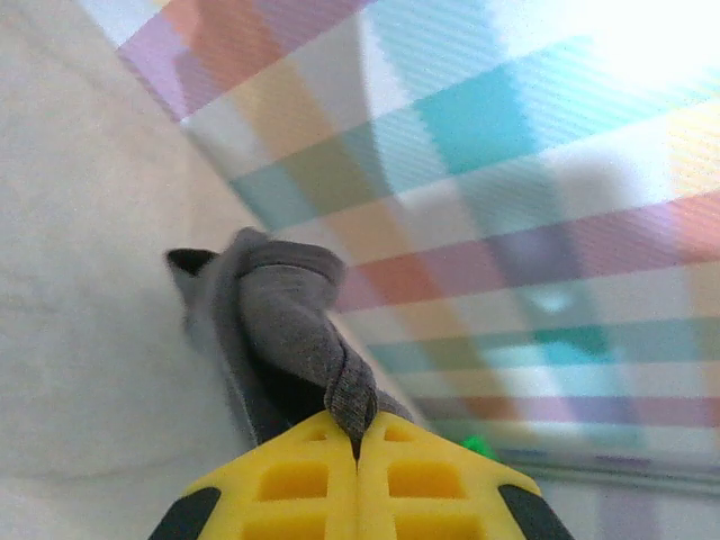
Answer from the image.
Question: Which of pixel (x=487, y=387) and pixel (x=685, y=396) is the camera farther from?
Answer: Pixel (x=487, y=387), by depth.

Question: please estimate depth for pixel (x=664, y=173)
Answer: About 377 millimetres.

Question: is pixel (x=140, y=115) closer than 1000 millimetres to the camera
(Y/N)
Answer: Y

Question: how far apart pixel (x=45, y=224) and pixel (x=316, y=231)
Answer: They're about 291 millimetres apart.

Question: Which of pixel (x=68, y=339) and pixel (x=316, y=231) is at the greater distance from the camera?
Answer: Farther: pixel (x=316, y=231)

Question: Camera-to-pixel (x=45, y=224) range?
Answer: It's 370 millimetres away.

